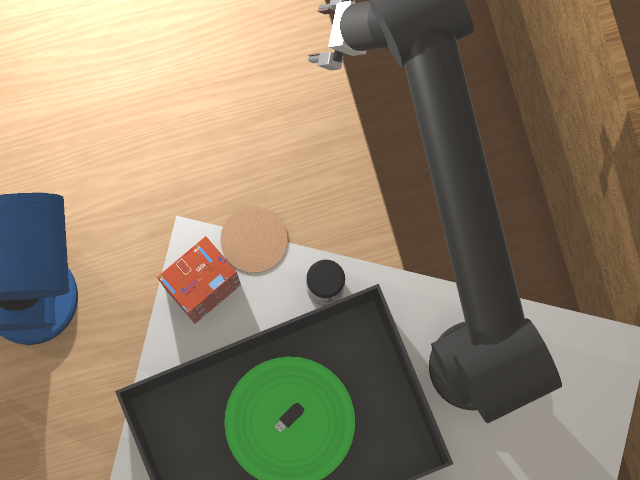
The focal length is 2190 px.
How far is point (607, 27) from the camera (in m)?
3.00
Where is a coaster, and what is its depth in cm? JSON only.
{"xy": [253, 239], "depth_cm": 311.1}
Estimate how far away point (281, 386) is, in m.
3.08
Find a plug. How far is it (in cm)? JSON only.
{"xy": [289, 417], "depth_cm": 307.0}
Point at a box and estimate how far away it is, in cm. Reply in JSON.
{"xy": [200, 279], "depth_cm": 293.9}
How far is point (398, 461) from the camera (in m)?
3.07
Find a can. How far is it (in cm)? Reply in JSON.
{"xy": [325, 282], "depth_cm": 297.3}
